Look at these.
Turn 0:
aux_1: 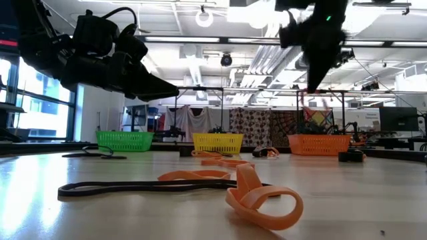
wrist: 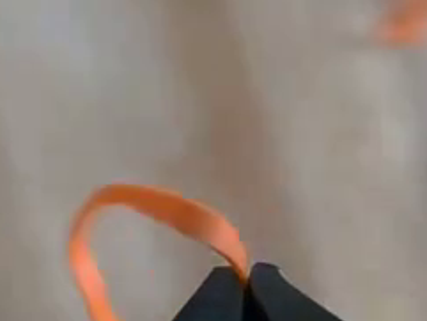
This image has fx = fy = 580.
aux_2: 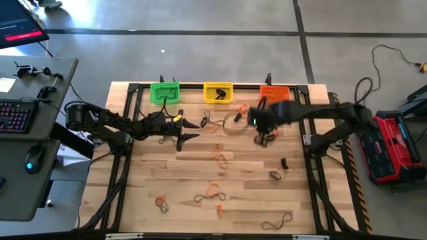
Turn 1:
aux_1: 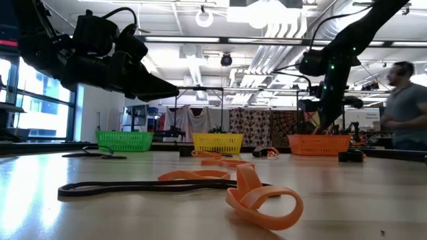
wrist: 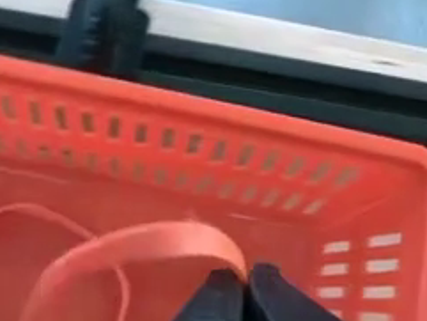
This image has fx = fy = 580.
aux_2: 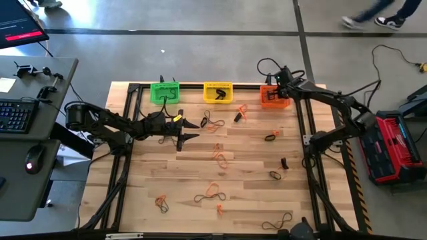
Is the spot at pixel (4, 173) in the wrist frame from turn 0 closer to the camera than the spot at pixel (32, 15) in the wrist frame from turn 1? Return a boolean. False
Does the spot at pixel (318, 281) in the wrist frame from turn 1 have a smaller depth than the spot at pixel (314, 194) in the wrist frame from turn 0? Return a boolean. True
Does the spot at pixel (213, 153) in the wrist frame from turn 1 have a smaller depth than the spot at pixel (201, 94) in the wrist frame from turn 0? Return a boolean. True
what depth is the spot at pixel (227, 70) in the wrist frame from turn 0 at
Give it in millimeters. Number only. 243
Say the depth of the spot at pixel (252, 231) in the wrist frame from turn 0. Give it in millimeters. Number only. 249
